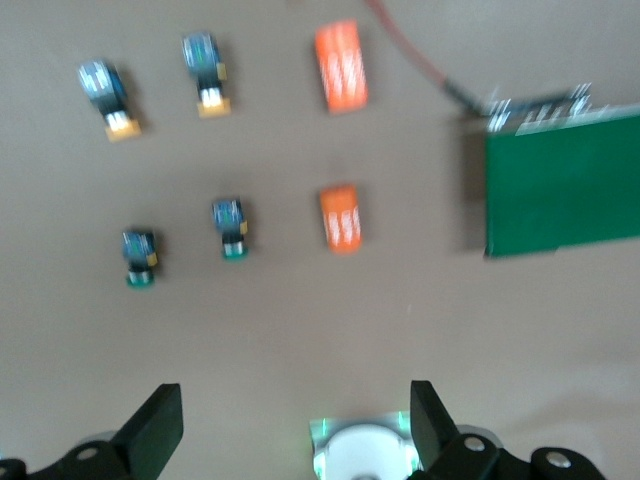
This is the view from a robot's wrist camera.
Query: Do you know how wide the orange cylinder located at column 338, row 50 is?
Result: Approximately 4.7 cm.
